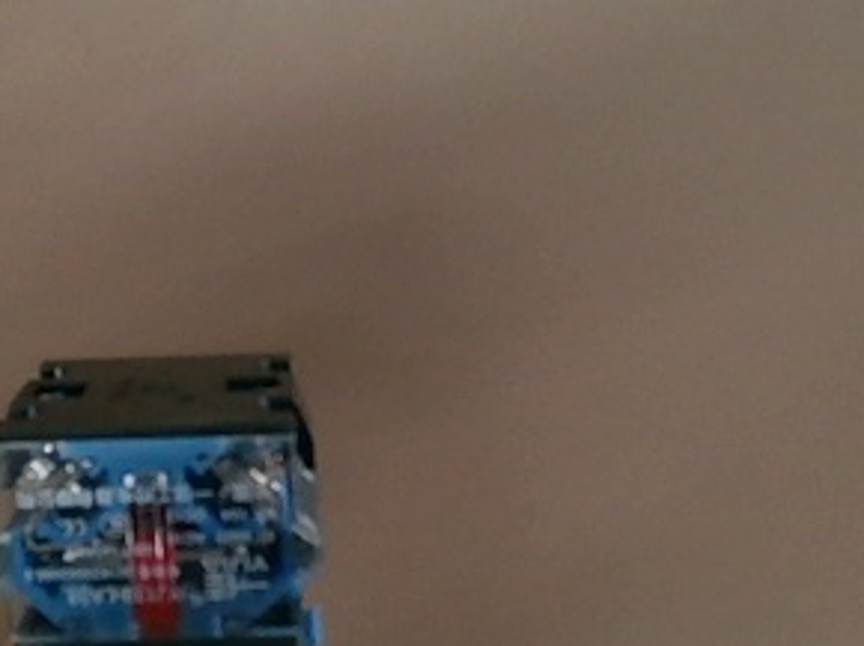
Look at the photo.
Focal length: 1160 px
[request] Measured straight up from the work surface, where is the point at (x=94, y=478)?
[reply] 0.355 metres
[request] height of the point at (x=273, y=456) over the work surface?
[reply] 0.354 metres
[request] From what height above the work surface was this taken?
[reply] 0.472 metres
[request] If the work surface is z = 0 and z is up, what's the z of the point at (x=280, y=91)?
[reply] 0.000 metres
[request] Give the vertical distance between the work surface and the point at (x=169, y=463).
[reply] 0.355 metres
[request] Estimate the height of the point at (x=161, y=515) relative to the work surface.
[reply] 0.356 metres
